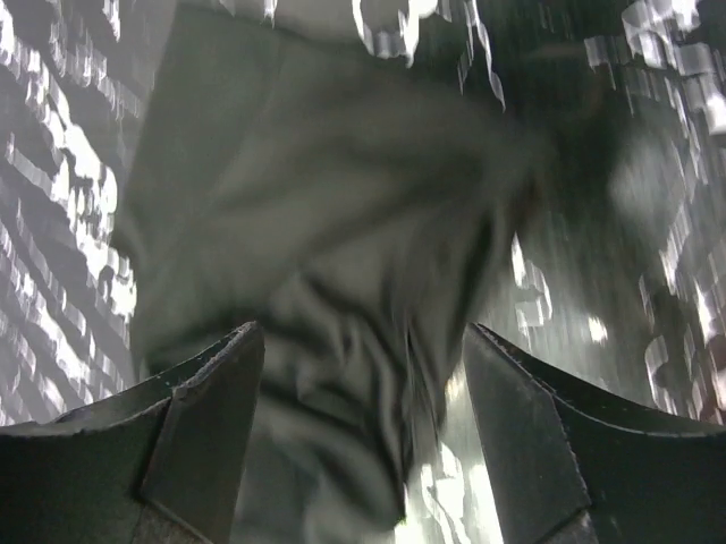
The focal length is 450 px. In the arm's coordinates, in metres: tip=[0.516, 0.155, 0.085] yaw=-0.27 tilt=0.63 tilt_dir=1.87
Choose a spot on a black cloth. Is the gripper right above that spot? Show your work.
Black cloth: at (321, 193)
Going straight down, the gripper lands at: (420, 265)
Offset right in the image ≈ -0.051 m
Offset up in the image ≈ 0.033 m
Image right, in the arm's axes = (cos(yaw), sin(yaw)) = (cos(-0.27), sin(-0.27)) = (0.964, -0.267)
Image up, in the arm's axes = (-sin(yaw), cos(yaw)) = (0.267, 0.964)
Move = offset right × image right + offset up × image up = -0.051 × (0.964, -0.267) + 0.033 × (0.267, 0.964) = (-0.040, 0.045) m
Target = tip + move = (0.516, 0.155) + (-0.040, 0.045) = (0.476, 0.200) m
Length of the move = √((-0.040)² + 0.045²) = 0.060 m
Lined up (within 0.02 m)? 0.060 ≥ 0.02, so no
